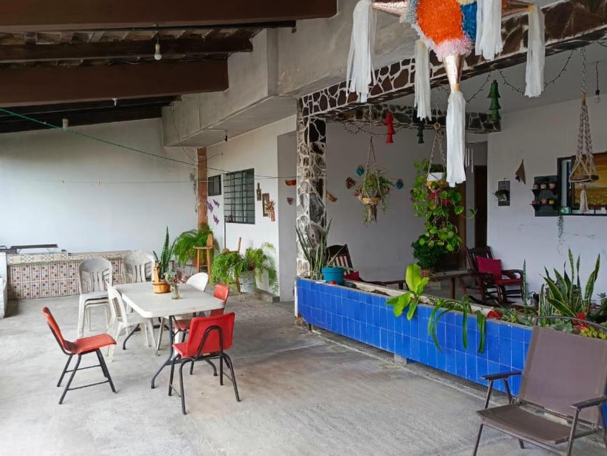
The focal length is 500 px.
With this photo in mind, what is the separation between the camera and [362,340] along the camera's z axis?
5082 mm

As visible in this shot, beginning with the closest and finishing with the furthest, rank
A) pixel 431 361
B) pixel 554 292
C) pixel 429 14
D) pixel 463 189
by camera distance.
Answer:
pixel 429 14, pixel 554 292, pixel 431 361, pixel 463 189

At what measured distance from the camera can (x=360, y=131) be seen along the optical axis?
786 cm

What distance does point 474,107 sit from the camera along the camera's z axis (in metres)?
7.06

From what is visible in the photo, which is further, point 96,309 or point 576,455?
point 96,309

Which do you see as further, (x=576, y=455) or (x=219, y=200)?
(x=219, y=200)

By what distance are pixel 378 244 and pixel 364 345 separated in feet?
10.1

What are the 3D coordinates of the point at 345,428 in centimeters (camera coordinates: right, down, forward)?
(29, 137, 344)

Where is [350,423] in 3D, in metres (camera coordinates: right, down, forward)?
(0.33, 1.37, 3.52)

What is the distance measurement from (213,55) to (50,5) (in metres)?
2.96

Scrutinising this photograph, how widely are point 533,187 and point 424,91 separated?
5.02 m

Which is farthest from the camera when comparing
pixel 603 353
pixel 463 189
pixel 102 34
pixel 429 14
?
pixel 463 189

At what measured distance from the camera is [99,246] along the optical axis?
10.2 m

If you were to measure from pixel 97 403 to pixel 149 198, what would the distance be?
23.8 ft

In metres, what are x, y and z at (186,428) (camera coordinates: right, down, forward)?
(-0.82, 1.39, 3.44)

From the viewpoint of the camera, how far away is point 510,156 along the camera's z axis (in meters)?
7.45

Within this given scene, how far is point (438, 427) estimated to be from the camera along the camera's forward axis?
11.4ft

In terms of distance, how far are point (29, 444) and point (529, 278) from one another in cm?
639

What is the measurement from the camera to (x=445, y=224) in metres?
5.71

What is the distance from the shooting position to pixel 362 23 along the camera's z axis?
96.4 inches

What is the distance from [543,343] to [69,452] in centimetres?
303

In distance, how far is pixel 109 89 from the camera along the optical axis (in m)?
6.43

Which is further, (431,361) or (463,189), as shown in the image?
(463,189)
